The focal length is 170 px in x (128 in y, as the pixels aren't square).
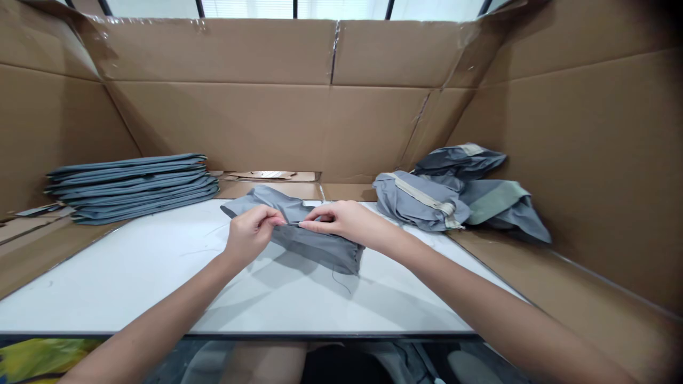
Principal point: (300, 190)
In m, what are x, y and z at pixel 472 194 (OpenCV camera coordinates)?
(0.454, 0.014, 0.440)

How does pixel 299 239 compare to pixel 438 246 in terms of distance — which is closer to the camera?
pixel 299 239

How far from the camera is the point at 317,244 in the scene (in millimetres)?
244

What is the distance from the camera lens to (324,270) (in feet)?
1.000

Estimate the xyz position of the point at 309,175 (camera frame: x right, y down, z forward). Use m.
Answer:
(0.040, -0.096, 0.819)

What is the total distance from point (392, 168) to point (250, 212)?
65.5 cm

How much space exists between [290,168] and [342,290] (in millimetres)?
556

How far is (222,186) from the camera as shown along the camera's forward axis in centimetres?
69.0

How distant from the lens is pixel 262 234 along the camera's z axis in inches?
8.83

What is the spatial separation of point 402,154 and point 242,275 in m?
0.715

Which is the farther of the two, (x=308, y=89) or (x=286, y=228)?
(x=308, y=89)

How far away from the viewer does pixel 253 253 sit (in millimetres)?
221

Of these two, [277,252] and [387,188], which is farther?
[387,188]

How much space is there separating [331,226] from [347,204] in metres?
0.043

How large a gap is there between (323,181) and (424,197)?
1.173 feet

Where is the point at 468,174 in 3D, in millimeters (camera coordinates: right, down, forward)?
(495, -62, 491)

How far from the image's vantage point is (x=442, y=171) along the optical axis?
0.567 metres

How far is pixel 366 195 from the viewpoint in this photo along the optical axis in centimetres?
61.2

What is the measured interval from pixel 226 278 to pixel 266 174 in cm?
64.5

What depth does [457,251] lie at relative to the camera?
35.4cm

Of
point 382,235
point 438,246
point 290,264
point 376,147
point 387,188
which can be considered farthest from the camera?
point 376,147

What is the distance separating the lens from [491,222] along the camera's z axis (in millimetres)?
391

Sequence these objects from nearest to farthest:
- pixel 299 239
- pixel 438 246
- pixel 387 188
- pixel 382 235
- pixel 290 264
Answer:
pixel 382 235 → pixel 299 239 → pixel 290 264 → pixel 438 246 → pixel 387 188
